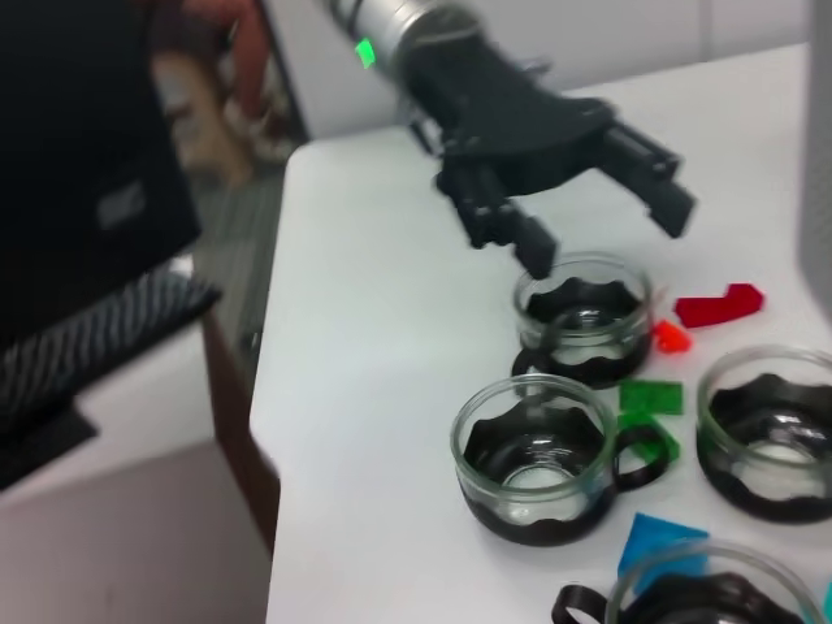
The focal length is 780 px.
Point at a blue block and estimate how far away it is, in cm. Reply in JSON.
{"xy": [651, 533], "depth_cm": 35.5}
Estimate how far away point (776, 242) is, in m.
0.512
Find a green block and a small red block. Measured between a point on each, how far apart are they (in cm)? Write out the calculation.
Green block: at (651, 397), depth ≈ 42.1 cm
Small red block: at (671, 338), depth ≈ 44.9 cm
Gap in the image plane ≈ 3.6 cm
Depth gap = 44.9 - 42.1 = 2.8 cm
Distance = √(gap in the image plane² + depth gap²) = √(3.6² + 2.8²) = 4.6 cm
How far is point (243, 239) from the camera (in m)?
1.897
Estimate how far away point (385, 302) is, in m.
0.538
